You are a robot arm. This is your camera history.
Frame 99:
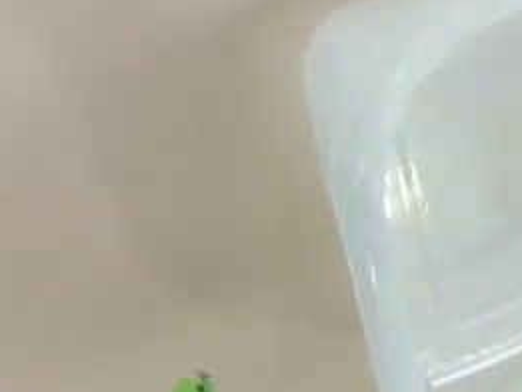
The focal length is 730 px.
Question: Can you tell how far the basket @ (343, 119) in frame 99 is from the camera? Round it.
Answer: 26 cm

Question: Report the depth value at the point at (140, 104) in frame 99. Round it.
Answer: 26 cm

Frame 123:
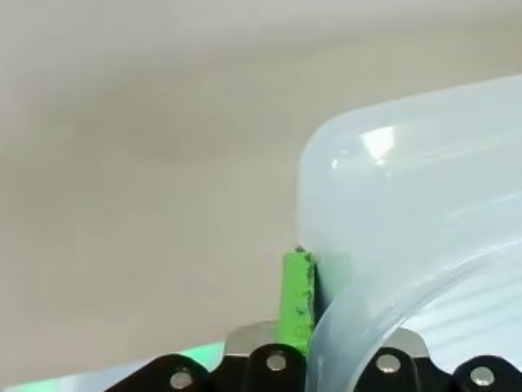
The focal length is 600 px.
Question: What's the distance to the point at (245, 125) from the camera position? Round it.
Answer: 36 cm

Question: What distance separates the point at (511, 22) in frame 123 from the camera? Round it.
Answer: 37 cm

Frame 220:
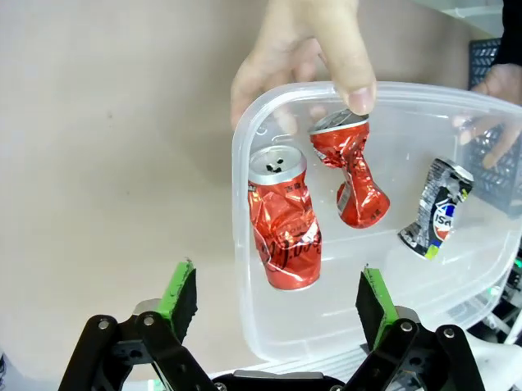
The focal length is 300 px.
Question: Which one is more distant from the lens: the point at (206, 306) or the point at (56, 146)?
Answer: The point at (206, 306)

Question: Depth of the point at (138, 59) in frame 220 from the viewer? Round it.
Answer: 28 cm

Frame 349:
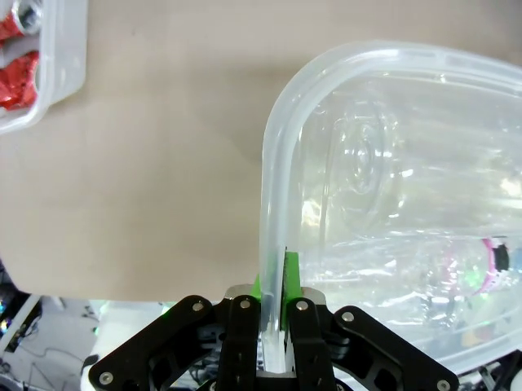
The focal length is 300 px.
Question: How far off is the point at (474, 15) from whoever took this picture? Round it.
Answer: 23 cm

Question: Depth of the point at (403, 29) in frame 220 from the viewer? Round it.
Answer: 35 cm

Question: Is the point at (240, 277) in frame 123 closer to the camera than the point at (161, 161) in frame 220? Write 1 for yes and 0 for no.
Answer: 0

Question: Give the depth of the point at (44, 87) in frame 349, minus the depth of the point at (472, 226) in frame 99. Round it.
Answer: -12 cm

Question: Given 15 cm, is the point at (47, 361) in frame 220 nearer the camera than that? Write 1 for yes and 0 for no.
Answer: 0

